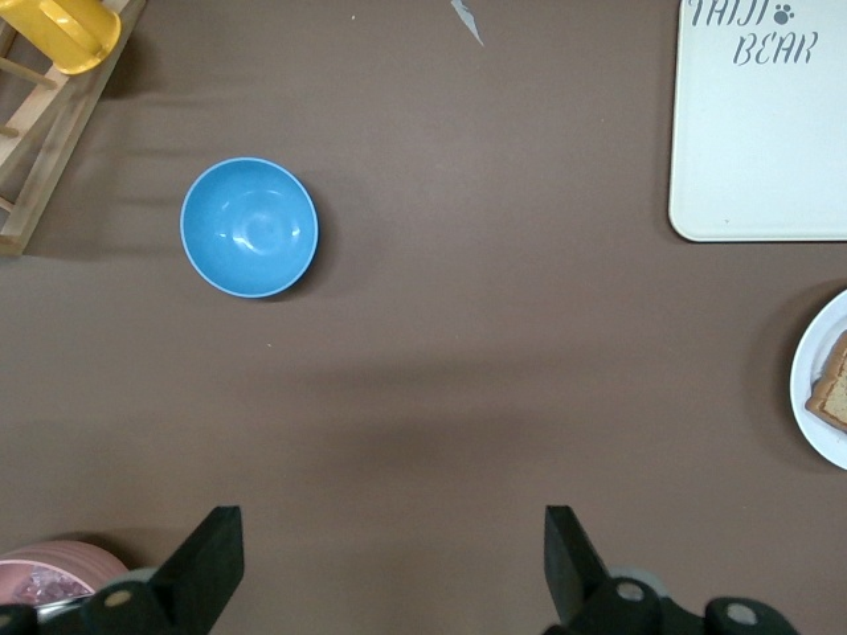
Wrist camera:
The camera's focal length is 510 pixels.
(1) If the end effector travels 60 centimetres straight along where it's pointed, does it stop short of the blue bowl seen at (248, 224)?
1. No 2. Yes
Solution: 1. No
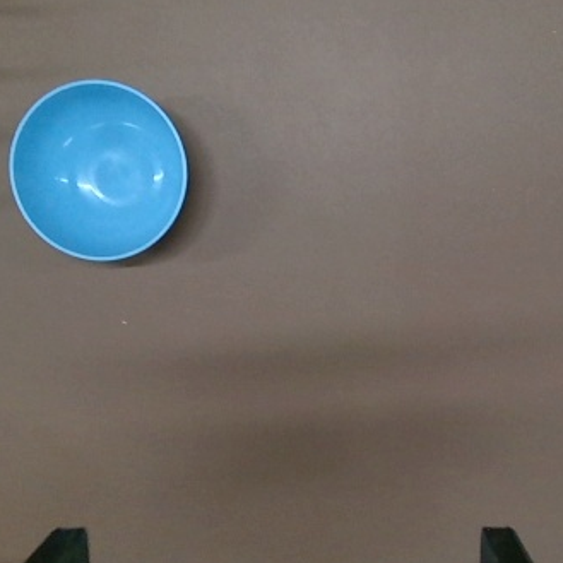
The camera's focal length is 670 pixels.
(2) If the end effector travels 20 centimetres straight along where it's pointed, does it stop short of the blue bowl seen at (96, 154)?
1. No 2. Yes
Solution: 2. Yes
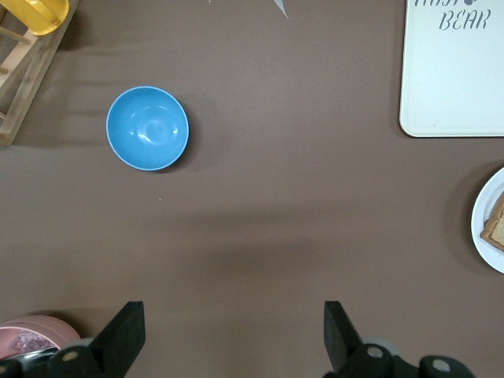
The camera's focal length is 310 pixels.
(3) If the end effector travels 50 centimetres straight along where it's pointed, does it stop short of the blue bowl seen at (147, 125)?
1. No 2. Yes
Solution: 1. No
